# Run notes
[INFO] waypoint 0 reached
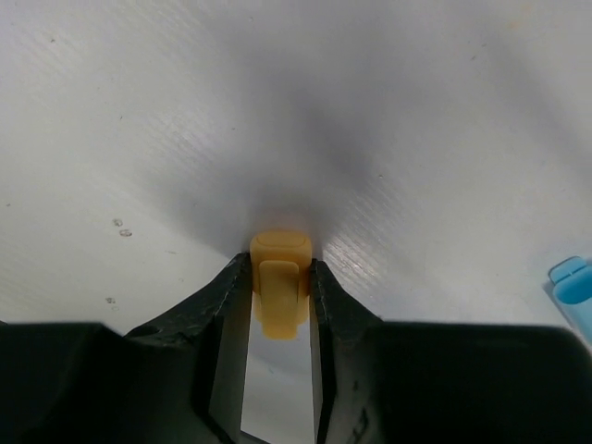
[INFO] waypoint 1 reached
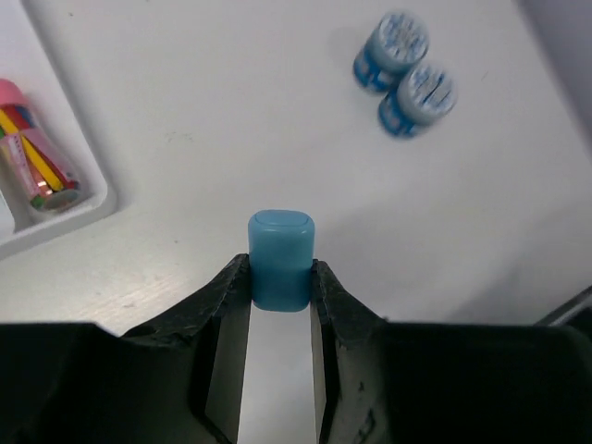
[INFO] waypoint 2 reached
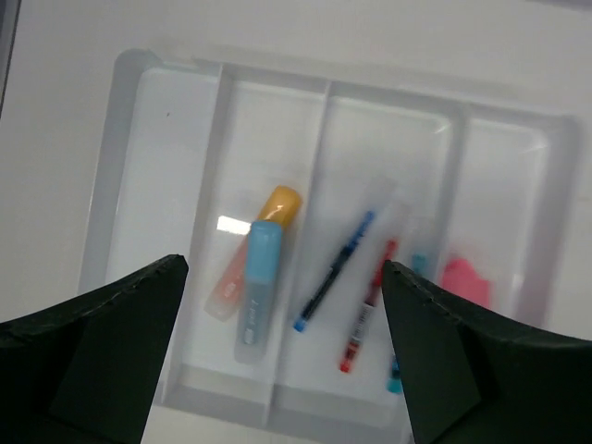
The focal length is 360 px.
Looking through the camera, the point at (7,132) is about 12 inches away.
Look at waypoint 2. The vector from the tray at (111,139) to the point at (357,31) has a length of 8 inches.
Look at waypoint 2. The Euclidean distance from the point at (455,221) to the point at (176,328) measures 9 inches.
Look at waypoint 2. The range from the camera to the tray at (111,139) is 11 inches.
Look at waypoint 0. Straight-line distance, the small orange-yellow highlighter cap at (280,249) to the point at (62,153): 3 inches.
